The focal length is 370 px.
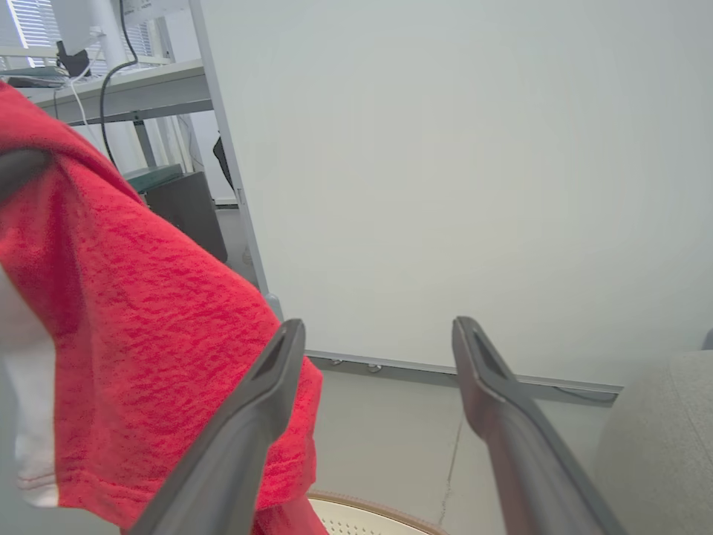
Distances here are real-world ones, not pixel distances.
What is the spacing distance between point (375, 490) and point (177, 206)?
1.338 meters

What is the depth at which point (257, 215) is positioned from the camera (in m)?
0.850

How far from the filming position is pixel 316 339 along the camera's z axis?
0.952 meters

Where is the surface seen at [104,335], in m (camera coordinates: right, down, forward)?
(-0.093, 0.025, 0.138)

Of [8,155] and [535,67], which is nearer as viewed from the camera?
[8,155]

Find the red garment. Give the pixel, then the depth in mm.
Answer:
[144,312], 138 mm

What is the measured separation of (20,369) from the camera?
147 millimetres

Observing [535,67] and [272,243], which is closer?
[535,67]

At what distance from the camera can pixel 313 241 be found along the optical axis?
2.719 ft

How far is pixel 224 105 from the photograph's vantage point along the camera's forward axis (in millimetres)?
758

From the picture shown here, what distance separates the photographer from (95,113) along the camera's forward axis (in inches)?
35.96

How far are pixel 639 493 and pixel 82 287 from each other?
0.501 meters

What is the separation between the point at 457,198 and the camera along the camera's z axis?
2.227 feet

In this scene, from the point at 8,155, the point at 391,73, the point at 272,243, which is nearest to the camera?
the point at 8,155

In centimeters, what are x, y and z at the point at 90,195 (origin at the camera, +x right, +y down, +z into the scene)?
(-9.5, -2.6, 13.2)

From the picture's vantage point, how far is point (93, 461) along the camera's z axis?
155 mm

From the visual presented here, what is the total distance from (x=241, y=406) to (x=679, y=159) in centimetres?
72.2

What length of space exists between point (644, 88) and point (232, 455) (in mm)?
700
